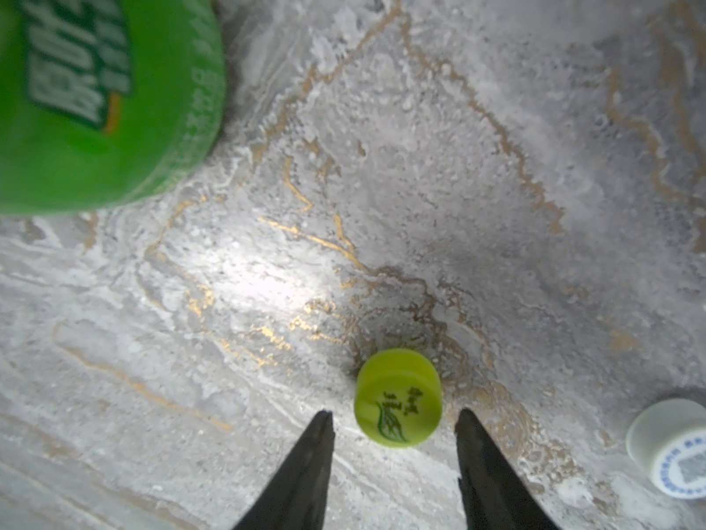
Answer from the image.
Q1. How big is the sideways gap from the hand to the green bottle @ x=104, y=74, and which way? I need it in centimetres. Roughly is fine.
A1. 5 centimetres to the left

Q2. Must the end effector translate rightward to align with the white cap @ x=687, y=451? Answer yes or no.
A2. yes

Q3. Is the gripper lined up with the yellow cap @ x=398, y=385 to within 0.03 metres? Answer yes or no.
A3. yes

